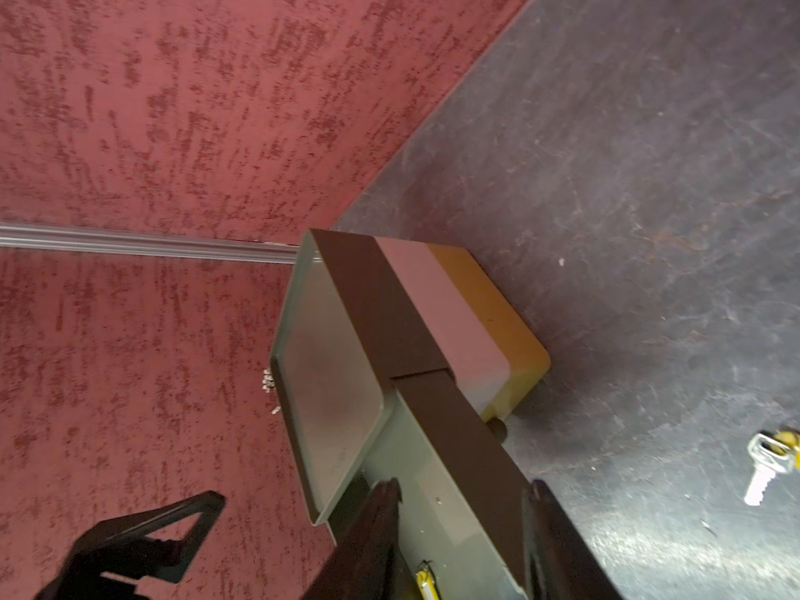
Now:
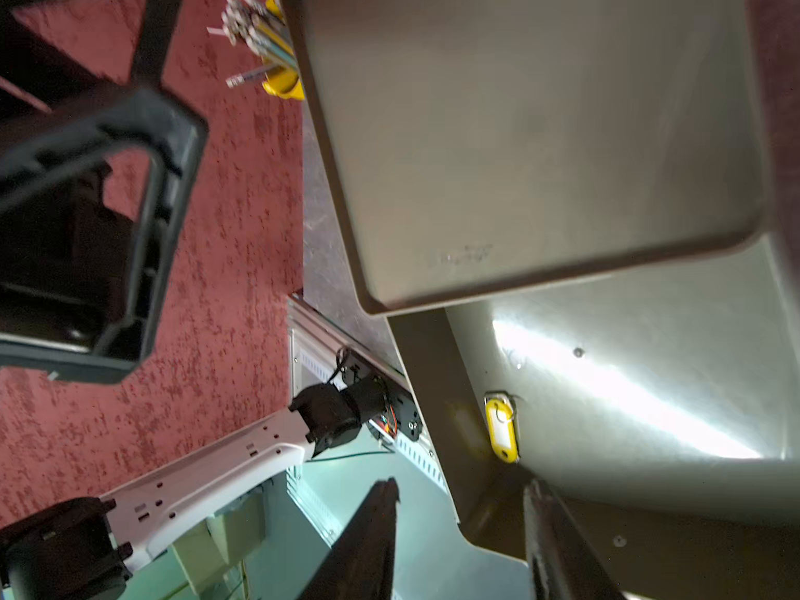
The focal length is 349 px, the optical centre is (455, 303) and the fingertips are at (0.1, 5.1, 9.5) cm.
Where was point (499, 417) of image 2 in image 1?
[426, 587]
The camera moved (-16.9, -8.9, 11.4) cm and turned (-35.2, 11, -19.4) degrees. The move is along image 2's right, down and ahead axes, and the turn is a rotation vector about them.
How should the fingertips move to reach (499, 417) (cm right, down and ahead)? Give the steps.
Match in image 1: (426, 587)
Lens distortion: small
Corrected for the turn = (426, 587) rotated by (35.2, -11, 19.4) degrees = (325, 305)
Disparity in x = 325 - 499 = -174 px
Pixels from centre = 325 - 455 = -130 px
Depth = (focal length × move right - pixels from centre × move ahead) / disparity = (349 × (-16.9) - (-130) × 11.4) / (-174) = (-5898.1 - (-1482)) / (-174) = -4416.1 / (-174) = 25.4 cm
Right of the camera ≈ 3.2 cm
Down from the camera ≈ 7.8 cm
Offset = (right, down, depth) - fingertips = (3.2, 7.8, 25.4) - (0.1, 5.1, 9.5) = (3.1, 2.7, 15.9) cm
Between the fingers? no
